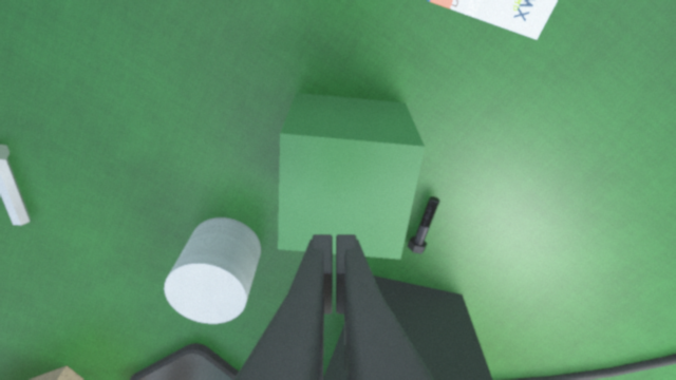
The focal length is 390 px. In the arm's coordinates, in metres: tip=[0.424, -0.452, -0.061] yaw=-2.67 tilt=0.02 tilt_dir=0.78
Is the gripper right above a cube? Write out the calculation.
Cube: pixel (348, 172)
Spot straight below the gripper: (336, 206)
Error right in the picture ≈ 0.004 m
Error up in the picture ≈ 0.015 m
Picture right, in the arm's axes = (cos(yaw), sin(yaw)) = (cos(-2.67), sin(-2.67)) = (-0.891, -0.454)
Picture up, in the arm's axes = (-sin(yaw), cos(yaw)) = (0.454, -0.891)
Move = error right * picture right + error up * picture up = 0.004 * (-0.891, -0.454) + 0.015 * (0.454, -0.891) = (0.003, -0.015) m
Target = tip + move = (0.424, -0.452) + (0.003, -0.015) = (0.427, -0.467) m
Distance to move = sqrt(0.003^2 + (-0.015)^2) = 0.015 m
Lined up (within 0.02 m)? 0.015 < 0.02, so yes
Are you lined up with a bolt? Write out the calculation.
Bolt: pixel (424, 227)
Spot straight below the gripper: (336, 206)
Error right in the picture ≈ 0.047 m
Error up in the picture ≈ -0.041 m
Picture right, in the arm's axes = (cos(yaw), sin(yaw)) = (cos(-2.67), sin(-2.67)) = (-0.891, -0.454)
Picture up, in the arm's axes = (-sin(yaw), cos(yaw)) = (0.454, -0.891)
Move = error right * picture right + error up * picture up = 0.047 * (-0.891, -0.454) + (-0.041) * (0.454, -0.891) = (-0.060, 0.015) m
Target = tip + move = (0.424, -0.452) + (-0.060, 0.015) = (0.364, -0.437) m
Distance to move = sqrt((-0.060)^2 + 0.015^2) = 0.062 m
Lined up (within 0.02 m)? 0.062 >= 0.02, so no
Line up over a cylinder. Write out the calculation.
Cylinder: pixel (214, 271)
Spot straight below the gripper: (336, 206)
Error right in the picture ≈ -0.059 m
Error up in the picture ≈ -0.046 m
Picture right, in the arm's axes = (cos(yaw), sin(yaw)) = (cos(-2.67), sin(-2.67)) = (-0.891, -0.454)
Picture up, in the arm's axes = (-sin(yaw), cos(yaw)) = (0.454, -0.891)
Move = error right * picture right + error up * picture up = -0.059 * (-0.891, -0.454) + (-0.046) * (0.454, -0.891) = (0.032, 0.068) m
Target = tip + move = (0.424, -0.452) + (0.032, 0.068) = (0.456, -0.384) m
Distance to move = sqrt(0.032^2 + 0.068^2) = 0.075 m
Lined up already (within 0.02 m)? 0.075 >= 0.02, so no
